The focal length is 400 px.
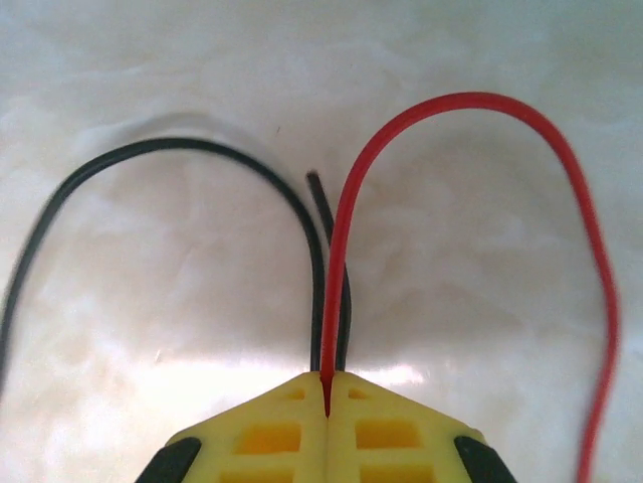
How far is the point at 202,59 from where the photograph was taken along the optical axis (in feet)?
0.327

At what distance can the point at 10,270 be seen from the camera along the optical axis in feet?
0.376

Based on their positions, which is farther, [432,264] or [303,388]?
[432,264]

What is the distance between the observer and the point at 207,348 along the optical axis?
116 millimetres

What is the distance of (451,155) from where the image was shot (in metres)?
0.101

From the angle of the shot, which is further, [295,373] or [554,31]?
[295,373]

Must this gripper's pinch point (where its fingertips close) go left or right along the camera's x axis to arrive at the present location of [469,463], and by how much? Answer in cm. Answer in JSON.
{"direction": "right", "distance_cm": 2.1}

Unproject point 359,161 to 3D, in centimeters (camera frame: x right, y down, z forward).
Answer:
(1.0, -2.2, 10.2)

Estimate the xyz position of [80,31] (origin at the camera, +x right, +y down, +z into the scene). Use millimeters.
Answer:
(-62, -55, 100)

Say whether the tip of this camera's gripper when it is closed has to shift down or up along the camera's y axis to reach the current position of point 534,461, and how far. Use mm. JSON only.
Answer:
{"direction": "down", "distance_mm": 29}

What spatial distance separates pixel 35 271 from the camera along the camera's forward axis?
0.114 meters

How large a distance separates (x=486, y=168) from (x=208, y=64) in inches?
2.98

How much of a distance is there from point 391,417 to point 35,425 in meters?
0.120

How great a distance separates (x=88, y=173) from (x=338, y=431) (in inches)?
3.65

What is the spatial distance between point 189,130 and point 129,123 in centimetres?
1.6

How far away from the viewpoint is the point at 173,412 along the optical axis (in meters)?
0.121

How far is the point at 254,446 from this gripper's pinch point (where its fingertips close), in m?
0.025

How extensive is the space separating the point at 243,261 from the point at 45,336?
67 millimetres

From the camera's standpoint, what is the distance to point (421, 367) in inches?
4.44

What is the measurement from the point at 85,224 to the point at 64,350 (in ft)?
0.132

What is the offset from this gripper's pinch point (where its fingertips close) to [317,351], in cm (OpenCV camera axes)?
(-0.2, -0.5, 2.0)

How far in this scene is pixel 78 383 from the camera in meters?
0.121

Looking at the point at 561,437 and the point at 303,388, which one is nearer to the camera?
the point at 303,388

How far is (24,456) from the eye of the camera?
0.127 metres

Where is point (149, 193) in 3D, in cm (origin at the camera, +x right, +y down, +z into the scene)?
(-4.7, -1.4, 10.7)
